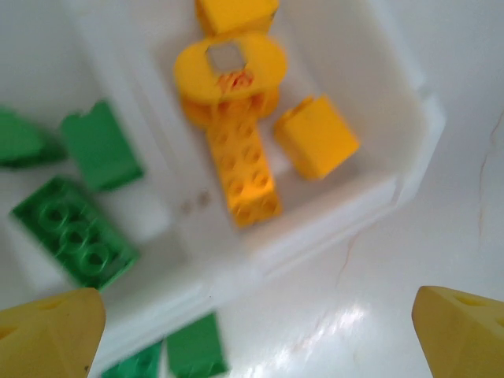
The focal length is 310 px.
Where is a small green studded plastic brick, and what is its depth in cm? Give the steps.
Location: (75, 234)
Edges: (37, 191), (117, 277)
Size in the image = √((117 - 37)² + (277 - 191)²) = 117 px
Real size ≈ 6.5 cm
Distance from the camera = focal length × real size / size in the image = 310 × 6.5 / 117 = 17.2 cm
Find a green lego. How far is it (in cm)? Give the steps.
Location: (194, 350)
Edges: (169, 355), (220, 342)
Size in the image = √((220 - 169)² + (355 - 342)²) = 53 px
Real size ≈ 2.9 cm
Distance from the camera = focal length × real size / size in the image = 310 × 2.9 / 53 = 17.0 cm
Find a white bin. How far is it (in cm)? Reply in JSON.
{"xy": [349, 54], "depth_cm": 16.6}
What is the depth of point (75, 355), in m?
0.08
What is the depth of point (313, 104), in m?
0.18
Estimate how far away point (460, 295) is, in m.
0.08
